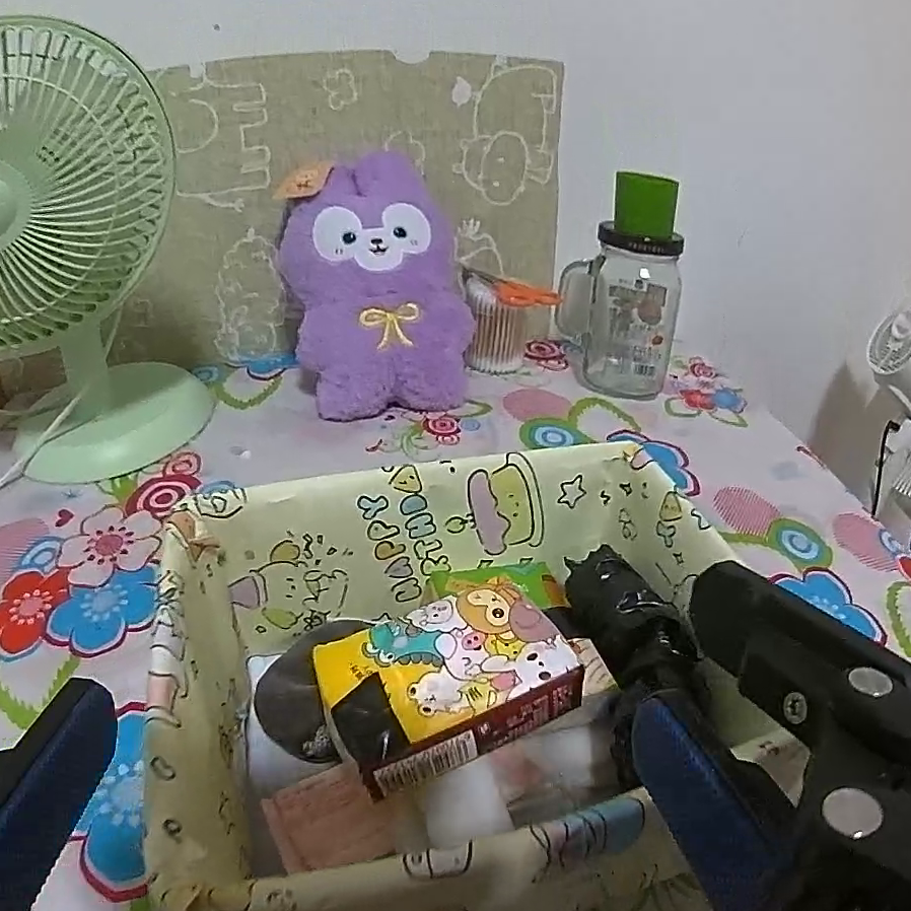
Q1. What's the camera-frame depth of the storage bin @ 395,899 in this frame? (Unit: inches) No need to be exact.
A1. 4 inches

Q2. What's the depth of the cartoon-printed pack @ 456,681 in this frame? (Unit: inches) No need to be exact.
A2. 7 inches

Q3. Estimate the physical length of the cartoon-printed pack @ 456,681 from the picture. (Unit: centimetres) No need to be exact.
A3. 8 centimetres

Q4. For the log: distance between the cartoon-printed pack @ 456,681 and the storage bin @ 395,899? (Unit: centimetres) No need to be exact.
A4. 8 centimetres

